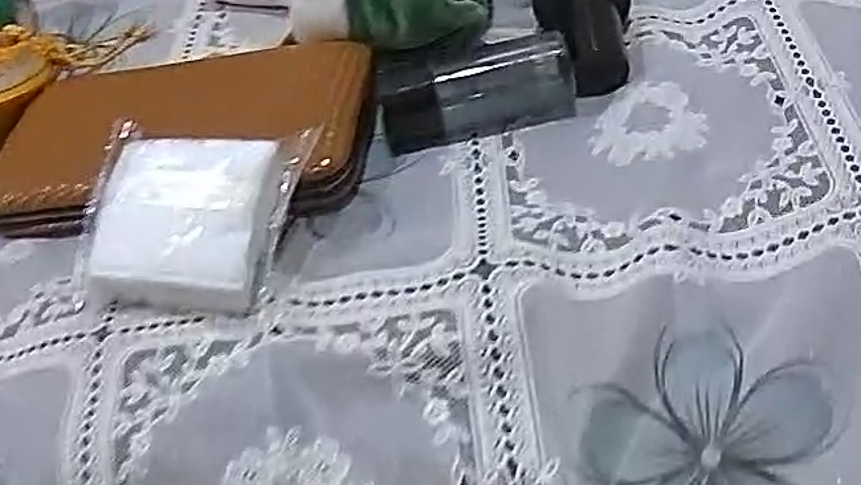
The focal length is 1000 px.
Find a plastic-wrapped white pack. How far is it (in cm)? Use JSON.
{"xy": [187, 216], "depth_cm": 29.2}
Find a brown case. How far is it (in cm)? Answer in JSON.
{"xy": [282, 90], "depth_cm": 34.8}
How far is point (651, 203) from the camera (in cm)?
31.0
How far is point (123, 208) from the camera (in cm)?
29.6
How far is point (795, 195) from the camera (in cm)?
29.7
